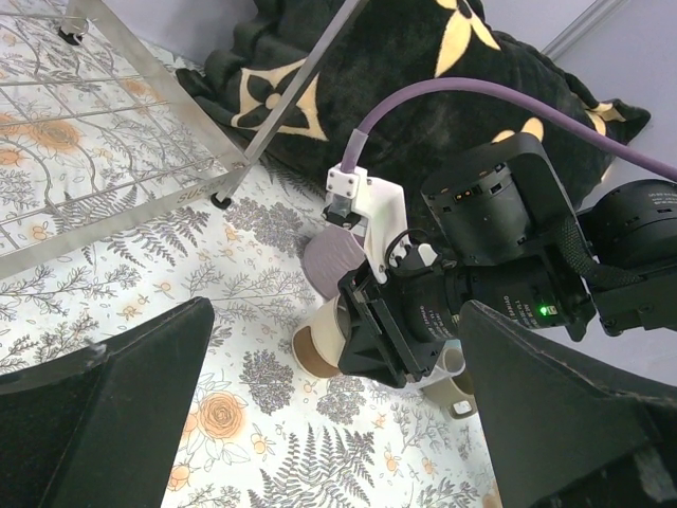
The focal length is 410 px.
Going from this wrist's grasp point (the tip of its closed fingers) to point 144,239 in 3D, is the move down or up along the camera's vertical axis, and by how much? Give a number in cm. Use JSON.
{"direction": "up", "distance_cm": 3.8}

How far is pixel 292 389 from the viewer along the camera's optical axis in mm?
404

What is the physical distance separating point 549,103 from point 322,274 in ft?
1.366

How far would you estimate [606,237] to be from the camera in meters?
0.230

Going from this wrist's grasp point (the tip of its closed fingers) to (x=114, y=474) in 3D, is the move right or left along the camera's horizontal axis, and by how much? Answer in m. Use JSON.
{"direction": "left", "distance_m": 0.046}

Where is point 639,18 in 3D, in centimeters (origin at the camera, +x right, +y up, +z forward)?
(54.1, 43.7, 73.8)

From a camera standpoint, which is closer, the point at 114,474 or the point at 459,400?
the point at 114,474

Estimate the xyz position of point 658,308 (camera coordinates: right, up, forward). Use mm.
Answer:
(160, -24, 204)

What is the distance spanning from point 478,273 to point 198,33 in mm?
581

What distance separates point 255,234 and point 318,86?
18.9 cm

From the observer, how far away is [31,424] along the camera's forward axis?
2.62 inches

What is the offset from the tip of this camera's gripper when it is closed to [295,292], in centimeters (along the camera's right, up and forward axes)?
(-4.9, -2.0, 33.3)

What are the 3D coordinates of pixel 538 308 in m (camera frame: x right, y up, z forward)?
(0.116, -0.028, 0.240)

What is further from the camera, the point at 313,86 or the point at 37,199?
the point at 313,86

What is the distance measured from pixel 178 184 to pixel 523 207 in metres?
0.373

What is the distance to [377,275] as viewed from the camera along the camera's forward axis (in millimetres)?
292

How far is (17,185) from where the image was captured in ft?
1.131

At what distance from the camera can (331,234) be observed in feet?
1.602

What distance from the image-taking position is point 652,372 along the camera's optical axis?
2.177ft

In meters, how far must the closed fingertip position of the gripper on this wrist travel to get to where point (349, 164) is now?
0.158

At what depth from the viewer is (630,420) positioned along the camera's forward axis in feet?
0.200

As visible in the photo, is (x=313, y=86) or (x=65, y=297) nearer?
(x=65, y=297)

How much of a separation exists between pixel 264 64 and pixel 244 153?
5.74 inches

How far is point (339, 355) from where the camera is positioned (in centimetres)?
38.0

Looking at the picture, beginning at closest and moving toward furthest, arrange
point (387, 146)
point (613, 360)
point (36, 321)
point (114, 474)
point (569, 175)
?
point (114, 474) < point (36, 321) < point (387, 146) < point (569, 175) < point (613, 360)

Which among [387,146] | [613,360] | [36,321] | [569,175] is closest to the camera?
[36,321]

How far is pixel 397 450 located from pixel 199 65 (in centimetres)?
60.7
